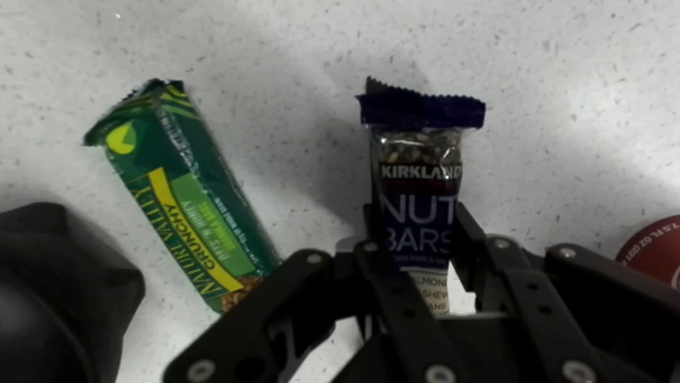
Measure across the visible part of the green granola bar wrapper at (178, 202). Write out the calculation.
True span ~ 4.2 cm
Edge pixels: (151, 223), (227, 165)
Span in pixels = sqrt((227 - 151)**2 + (223 - 165)**2) = 96 px
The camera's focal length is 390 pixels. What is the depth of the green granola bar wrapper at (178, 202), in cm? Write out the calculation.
Distance = focal length * true span / span in pixels = 390 * 4.2 / 96 = 17.1 cm
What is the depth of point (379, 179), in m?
0.142
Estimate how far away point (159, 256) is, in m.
0.207
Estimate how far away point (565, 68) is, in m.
0.153
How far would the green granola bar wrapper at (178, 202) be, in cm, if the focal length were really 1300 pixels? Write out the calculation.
Distance = focal length * true span / span in pixels = 1300 * 4.2 / 96 = 56.9 cm
